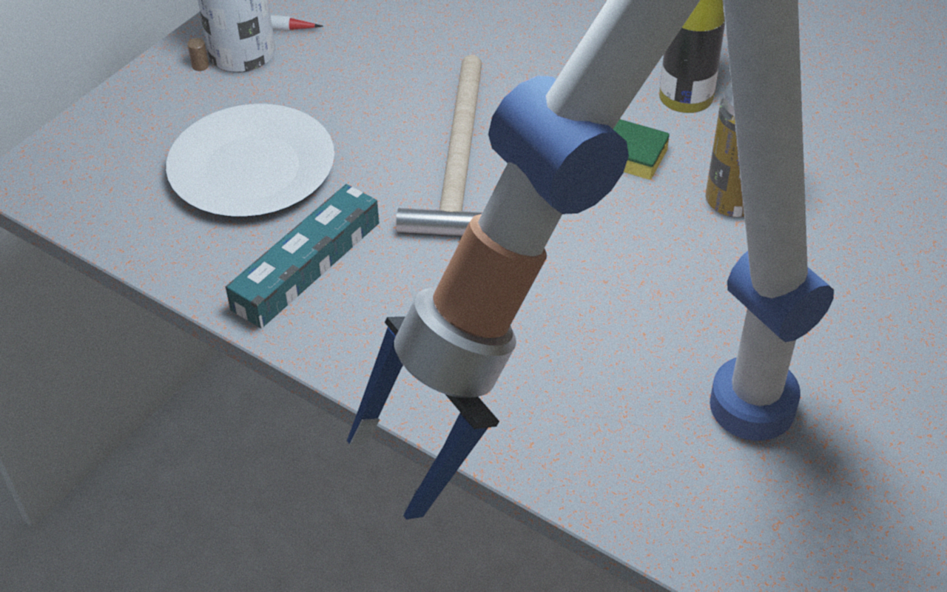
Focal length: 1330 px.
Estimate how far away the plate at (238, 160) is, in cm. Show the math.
Actual span ≈ 18.5 cm
Edge pixels: (167, 167), (332, 152)
Span in the image = √((332 − 167)² + (167 − 152)²) = 166 px
Depth = focal length × actual span ÷ span in the image = 1330 × 18.5 ÷ 166 = 148.2 cm
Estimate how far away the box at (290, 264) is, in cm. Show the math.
Actual span ≈ 19.2 cm
Edge pixels: (236, 313), (369, 196)
Span in the image = √((369 − 236)² + (313 − 196)²) = 177 px
Depth = focal length × actual span ÷ span in the image = 1330 × 19.2 ÷ 177 = 144.3 cm
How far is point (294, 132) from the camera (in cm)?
153.0
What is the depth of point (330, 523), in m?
2.166
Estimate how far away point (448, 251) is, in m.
1.412
